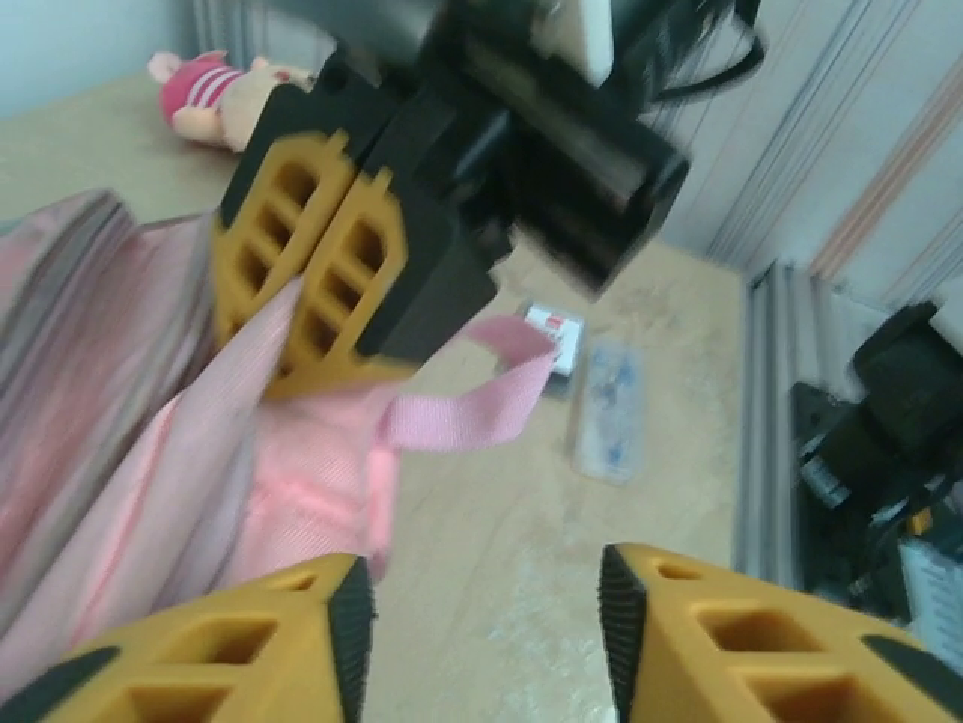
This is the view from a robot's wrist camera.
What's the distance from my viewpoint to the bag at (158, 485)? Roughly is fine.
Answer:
4 inches
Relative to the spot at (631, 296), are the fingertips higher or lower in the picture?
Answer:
Lower
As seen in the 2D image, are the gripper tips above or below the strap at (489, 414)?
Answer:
Below
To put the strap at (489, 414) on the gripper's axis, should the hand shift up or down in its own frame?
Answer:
Down
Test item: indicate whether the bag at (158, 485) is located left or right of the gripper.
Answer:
Left
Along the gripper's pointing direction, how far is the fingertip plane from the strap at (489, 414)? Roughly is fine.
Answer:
4 inches
